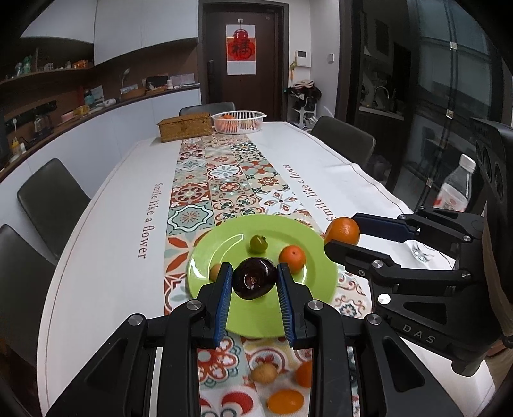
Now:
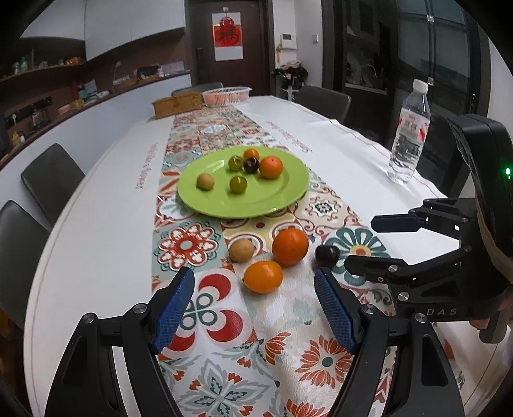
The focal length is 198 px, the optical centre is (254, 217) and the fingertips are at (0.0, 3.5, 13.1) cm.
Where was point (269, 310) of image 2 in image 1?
out of view
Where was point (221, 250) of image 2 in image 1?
[242, 367]
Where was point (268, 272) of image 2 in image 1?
[291, 403]
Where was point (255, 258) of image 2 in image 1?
[278, 379]
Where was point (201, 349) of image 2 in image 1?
out of view
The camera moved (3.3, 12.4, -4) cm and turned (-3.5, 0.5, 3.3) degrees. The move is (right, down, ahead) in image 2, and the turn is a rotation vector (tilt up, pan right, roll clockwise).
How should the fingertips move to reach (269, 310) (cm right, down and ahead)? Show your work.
In image 1: out of view, so can't triangulate
Estimated depth ≈ 17.4 cm
Right of the camera ≈ 1.5 cm
Down from the camera ≈ 8.9 cm
Offset = (right, down, depth) - fingertips = (1.5, 8.9, 17.4) - (0.0, 3.5, 13.1) = (1.5, 5.4, 4.3) cm
Between the fingers? no
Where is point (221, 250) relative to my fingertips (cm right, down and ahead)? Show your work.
In image 1: (242, 367)
Lens distortion: too large to triangulate
Estimated depth ≈ 23.1 cm
Right of the camera ≈ -4.0 cm
Down from the camera ≈ 3.9 cm
Offset = (right, down, depth) - fingertips = (-4.0, 3.9, 23.1) - (0.0, 3.5, 13.1) = (-4.0, 0.4, 10.0) cm
Between the fingers? no
